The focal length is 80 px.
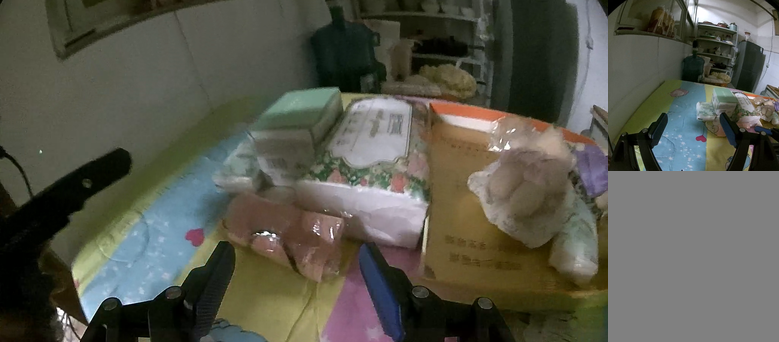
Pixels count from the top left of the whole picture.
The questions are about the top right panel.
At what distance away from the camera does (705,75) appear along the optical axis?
4.774 feet

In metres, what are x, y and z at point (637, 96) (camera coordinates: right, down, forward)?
(-0.207, 0.037, 0.244)

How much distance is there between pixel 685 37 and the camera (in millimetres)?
1224

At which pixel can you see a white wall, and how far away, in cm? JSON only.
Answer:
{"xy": [629, 73], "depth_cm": 19.4}

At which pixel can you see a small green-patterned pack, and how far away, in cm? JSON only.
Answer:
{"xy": [704, 111], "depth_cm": 22.9}

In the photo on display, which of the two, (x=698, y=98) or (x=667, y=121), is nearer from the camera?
(x=667, y=121)

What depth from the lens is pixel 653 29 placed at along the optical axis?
0.870 feet

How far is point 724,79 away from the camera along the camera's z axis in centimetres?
123.1

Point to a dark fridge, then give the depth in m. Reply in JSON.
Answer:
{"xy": [749, 68], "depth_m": 1.603}

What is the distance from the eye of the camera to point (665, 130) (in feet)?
0.595

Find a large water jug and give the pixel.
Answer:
[693,68]

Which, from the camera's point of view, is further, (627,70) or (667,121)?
(627,70)

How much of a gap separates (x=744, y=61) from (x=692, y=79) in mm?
1415

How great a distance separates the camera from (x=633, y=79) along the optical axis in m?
0.217

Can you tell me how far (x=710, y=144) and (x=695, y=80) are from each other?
87.4 cm

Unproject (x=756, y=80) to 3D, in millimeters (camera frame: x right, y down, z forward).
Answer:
(1760, -169, 1737)

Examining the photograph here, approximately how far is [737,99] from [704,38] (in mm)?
1812

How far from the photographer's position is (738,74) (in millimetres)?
1766

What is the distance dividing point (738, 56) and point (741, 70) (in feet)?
1.428

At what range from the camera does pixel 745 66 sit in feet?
5.246

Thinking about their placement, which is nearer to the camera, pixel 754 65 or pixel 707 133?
pixel 707 133
